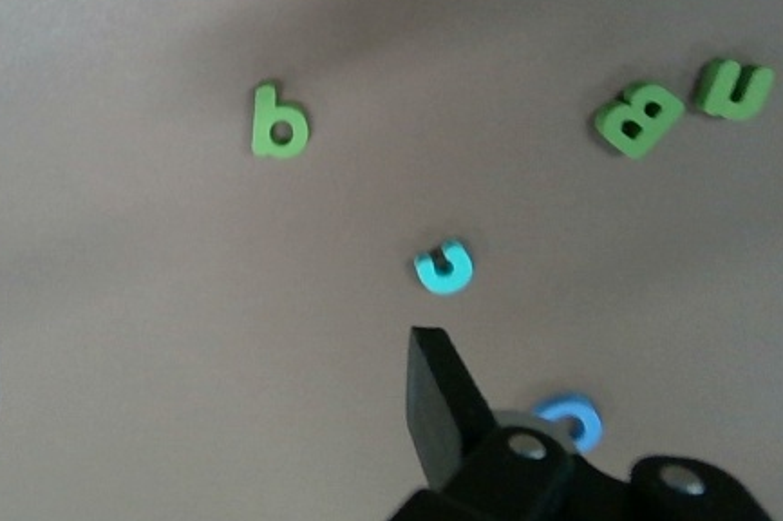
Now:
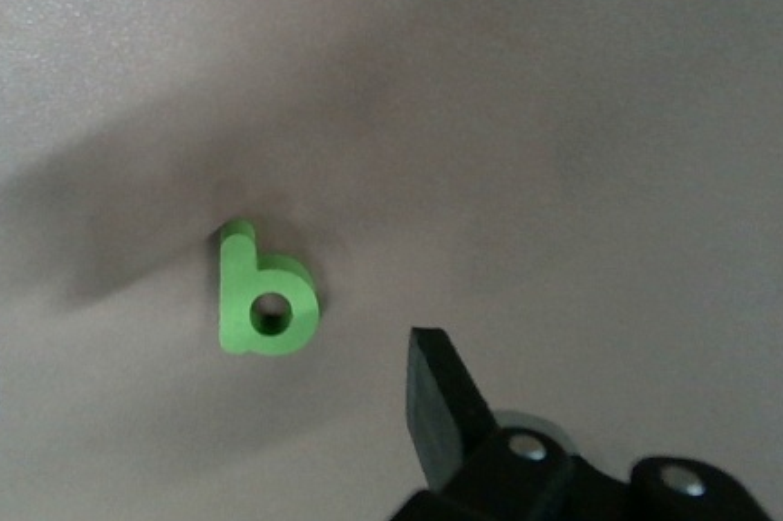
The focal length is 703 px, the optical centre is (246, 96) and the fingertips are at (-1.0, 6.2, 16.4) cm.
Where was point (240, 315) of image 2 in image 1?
[264, 132]
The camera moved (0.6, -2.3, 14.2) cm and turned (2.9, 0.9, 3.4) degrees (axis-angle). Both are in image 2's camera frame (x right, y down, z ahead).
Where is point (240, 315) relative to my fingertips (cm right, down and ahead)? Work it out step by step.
Same point in image 1: (264, 132)
Lens distortion: small
Corrected for the turn = (264, 132) rotated by (-2.9, -0.9, -3.4) degrees = (256, 167)
Parallax in y = 167 − 315 = -148 px
Pixels from centre = 167 − 96 = 71 px
Depth = (focal length × move down − pixels from centre × move ahead) ÷ parallax = (703 × (-2.3) − 71 × 14.2) ÷ (-148) = (-1616.9 − 1008.2) ÷ (-148) = -2625.1 ÷ (-148) = 17.7 cm
Right of the camera = (x − centre x) × depth ÷ focal length = (240 − 246) × 17.7 ÷ 703 = -0.2 cm
Down from the camera = (y − centre y) × depth ÷ focal length = (315 − 96) × 17.7 ÷ 703 = 5.5 cm
Offset = (right, down, depth) − fingertips = (-0.2, 5.5, 17.7) − (-1.0, 6.2, 16.4) = (0.8, -0.7, 1.3) cm
Between the fingers? maybe
